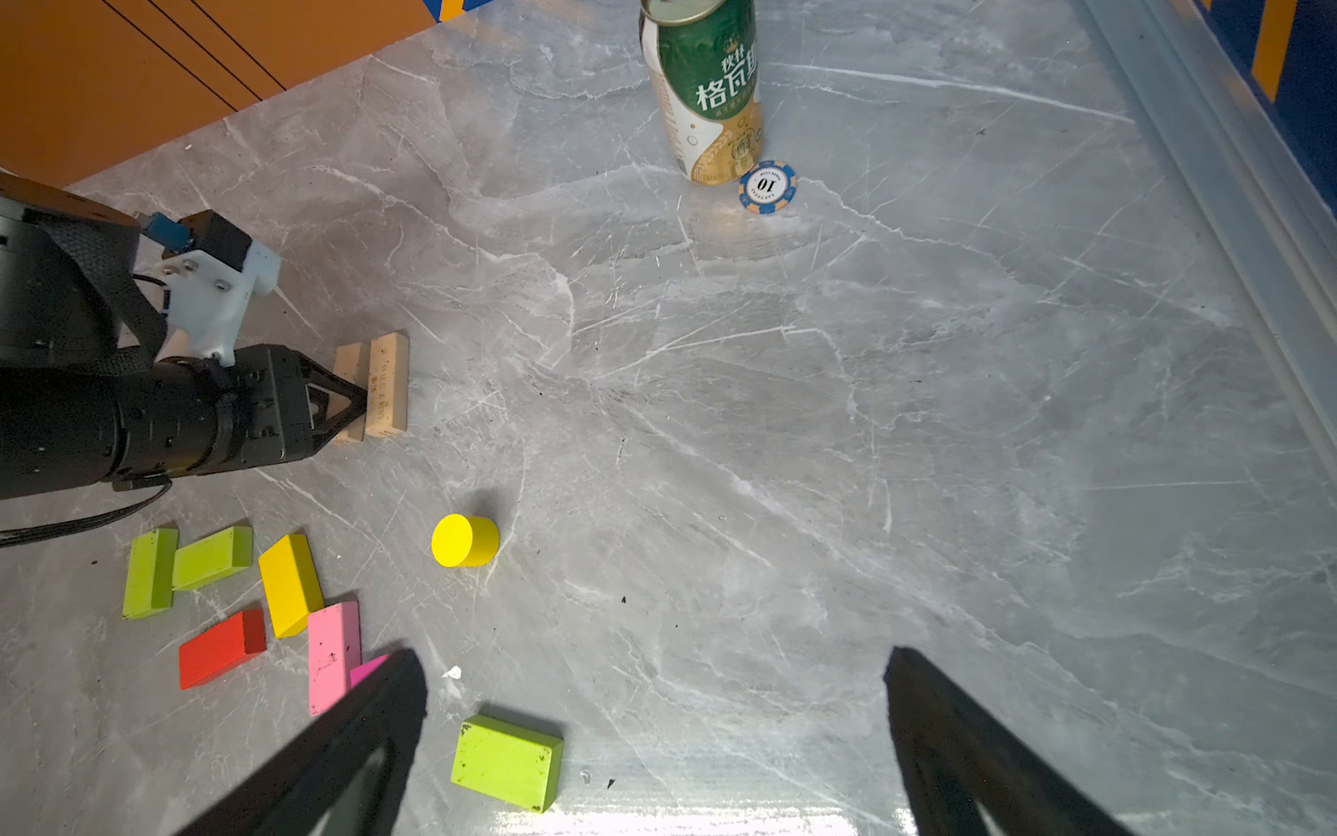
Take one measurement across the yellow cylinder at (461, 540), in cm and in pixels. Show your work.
Real span: about 4.0 cm
Endpoints: (432, 540), (499, 540)
Apparent span = 499 - 432 = 67 px
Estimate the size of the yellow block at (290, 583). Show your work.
Real span: about 6.5 cm
Endpoints: (280, 540), (302, 631)
Apparent span = sqrt((302 - 280)^2 + (631 - 540)^2) = 94 px
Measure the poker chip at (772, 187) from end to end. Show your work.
Real span: about 3.9 cm
Endpoints: (739, 187), (796, 187)
Apparent span = 796 - 739 = 57 px
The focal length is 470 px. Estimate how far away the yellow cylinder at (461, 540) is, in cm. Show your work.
Depth = focal length * real span / apparent span = 470 * 4.0 / 67 = 28.1 cm
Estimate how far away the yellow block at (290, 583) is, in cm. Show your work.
Depth = focal length * real span / apparent span = 470 * 6.5 / 94 = 32.5 cm
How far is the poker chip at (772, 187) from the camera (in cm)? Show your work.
Depth = focal length * real span / apparent span = 470 * 3.9 / 57 = 32.2 cm
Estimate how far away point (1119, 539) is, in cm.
23.0
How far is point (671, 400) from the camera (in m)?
0.311
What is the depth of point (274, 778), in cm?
6.4
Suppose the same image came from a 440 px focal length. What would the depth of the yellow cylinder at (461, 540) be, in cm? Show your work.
Depth = focal length * real span / apparent span = 440 * 4.0 / 67 = 26.3 cm
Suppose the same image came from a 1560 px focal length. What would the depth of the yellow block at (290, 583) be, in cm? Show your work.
Depth = focal length * real span / apparent span = 1560 * 6.5 / 94 = 107.9 cm
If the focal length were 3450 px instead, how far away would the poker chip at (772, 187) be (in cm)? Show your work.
Depth = focal length * real span / apparent span = 3450 * 3.9 / 57 = 236.1 cm
